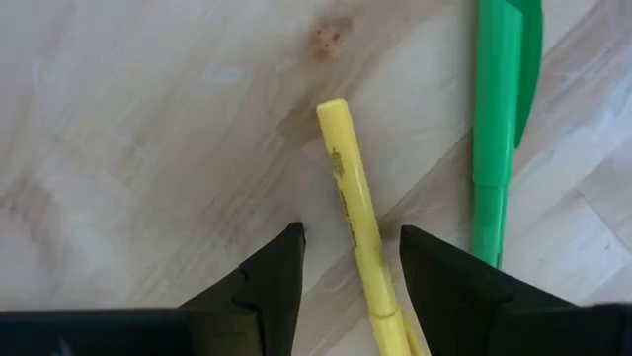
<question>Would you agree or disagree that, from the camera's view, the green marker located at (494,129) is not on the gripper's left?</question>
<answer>agree</answer>
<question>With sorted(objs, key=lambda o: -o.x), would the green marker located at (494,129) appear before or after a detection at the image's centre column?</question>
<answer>before</answer>
